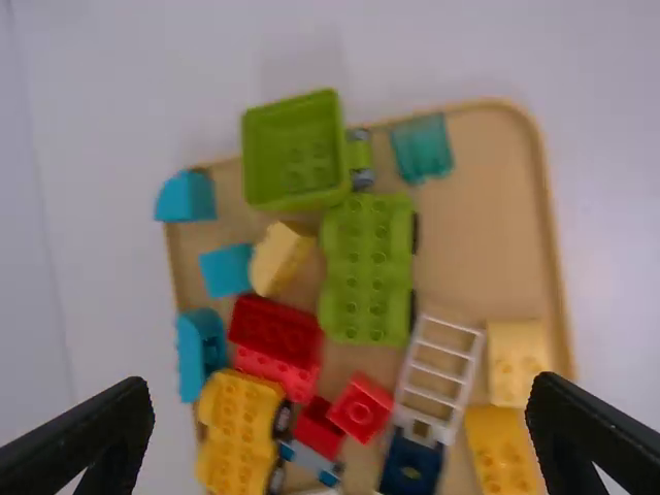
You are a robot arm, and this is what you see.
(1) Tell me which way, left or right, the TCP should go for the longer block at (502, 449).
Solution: Right.
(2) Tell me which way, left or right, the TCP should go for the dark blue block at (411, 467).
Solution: Right.
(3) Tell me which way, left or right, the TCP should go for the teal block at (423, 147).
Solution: Right.
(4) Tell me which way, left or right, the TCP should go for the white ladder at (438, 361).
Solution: Right.
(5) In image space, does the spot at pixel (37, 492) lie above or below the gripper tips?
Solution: Below.
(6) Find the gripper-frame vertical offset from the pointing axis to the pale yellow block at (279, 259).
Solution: Down: 4.6 cm.
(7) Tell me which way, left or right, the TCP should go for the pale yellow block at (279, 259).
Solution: Left.
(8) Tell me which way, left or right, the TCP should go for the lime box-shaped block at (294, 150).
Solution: Left.
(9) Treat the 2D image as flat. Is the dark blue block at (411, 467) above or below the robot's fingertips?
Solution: Below.
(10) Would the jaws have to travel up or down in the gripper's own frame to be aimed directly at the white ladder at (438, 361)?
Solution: Down.
